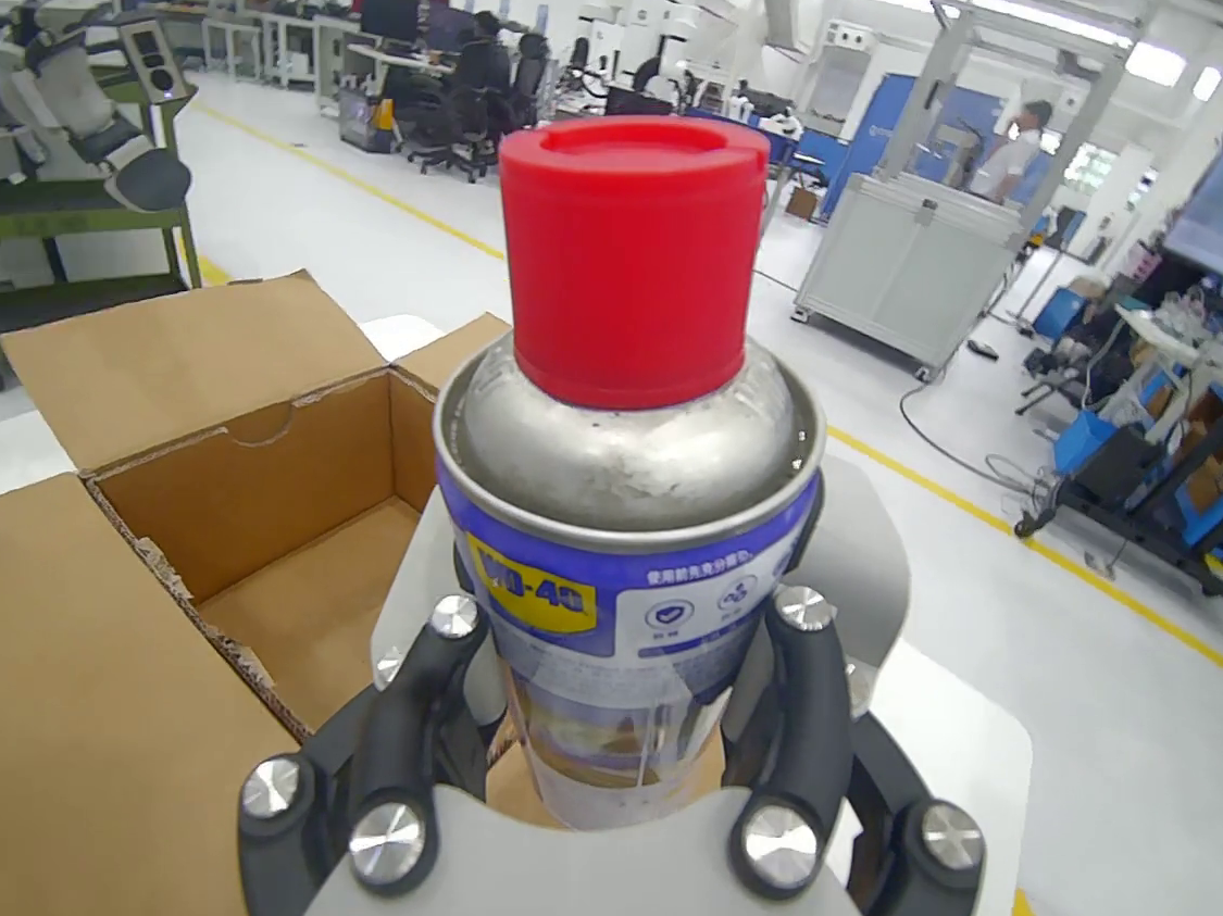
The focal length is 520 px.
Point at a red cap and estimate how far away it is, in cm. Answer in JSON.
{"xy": [632, 222], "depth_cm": 5.8}
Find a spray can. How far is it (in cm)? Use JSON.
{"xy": [627, 458], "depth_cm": 7.1}
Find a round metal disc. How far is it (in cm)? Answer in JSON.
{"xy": [270, 788], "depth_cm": 7.0}
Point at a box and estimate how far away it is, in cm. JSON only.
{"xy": [144, 625], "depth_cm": 23.6}
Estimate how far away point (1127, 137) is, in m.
4.00
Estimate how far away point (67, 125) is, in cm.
32.5
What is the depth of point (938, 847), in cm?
6.5
